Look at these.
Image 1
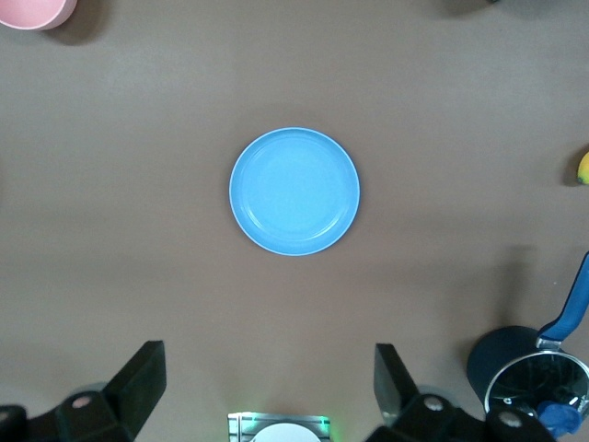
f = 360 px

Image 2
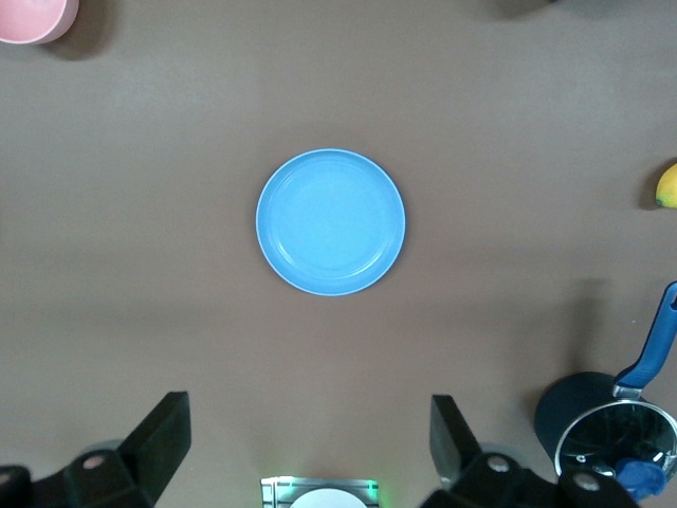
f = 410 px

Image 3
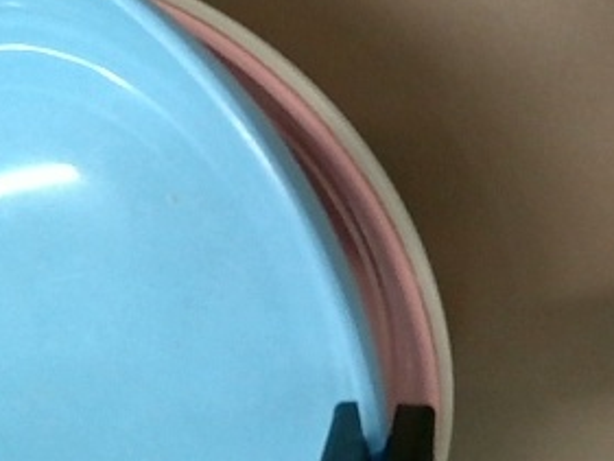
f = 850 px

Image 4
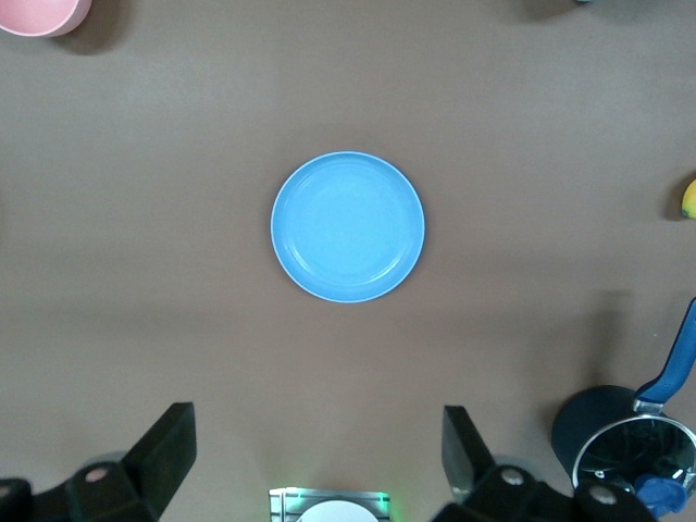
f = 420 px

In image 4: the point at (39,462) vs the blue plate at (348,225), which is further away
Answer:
point at (39,462)
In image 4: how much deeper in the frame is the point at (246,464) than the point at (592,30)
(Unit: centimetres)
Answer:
16.8
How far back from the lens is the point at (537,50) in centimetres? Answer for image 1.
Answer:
51.1
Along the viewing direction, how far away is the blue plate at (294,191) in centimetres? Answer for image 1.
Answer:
56.5
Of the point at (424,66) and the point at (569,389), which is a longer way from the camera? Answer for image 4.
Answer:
point at (569,389)
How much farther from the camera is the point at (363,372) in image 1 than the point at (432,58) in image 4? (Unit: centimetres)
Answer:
13.6
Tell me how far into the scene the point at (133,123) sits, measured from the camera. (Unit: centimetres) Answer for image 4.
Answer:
54.3
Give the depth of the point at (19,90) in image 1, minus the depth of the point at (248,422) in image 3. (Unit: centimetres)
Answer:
34.0
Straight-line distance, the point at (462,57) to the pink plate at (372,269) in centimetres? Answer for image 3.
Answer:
5.6
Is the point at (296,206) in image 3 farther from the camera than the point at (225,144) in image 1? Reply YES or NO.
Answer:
NO
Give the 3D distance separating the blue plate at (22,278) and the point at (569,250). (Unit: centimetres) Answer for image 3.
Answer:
13.4
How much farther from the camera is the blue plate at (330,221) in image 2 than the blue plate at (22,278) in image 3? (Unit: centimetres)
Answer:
34.4
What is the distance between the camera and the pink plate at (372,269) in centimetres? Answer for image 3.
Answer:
18.2
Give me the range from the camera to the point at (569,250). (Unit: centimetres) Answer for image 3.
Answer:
20.2
